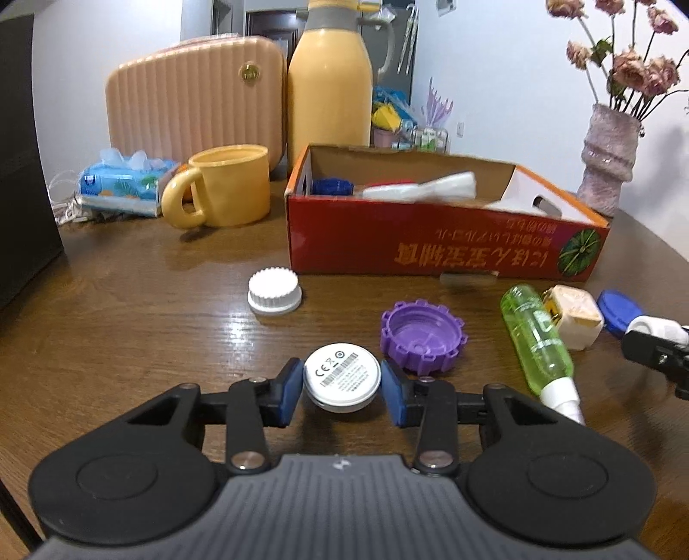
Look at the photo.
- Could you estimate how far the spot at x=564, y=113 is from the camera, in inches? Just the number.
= 32.4
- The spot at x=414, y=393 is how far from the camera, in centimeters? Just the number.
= 10.7
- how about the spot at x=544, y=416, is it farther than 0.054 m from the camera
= Yep.
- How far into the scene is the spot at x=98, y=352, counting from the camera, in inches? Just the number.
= 7.2
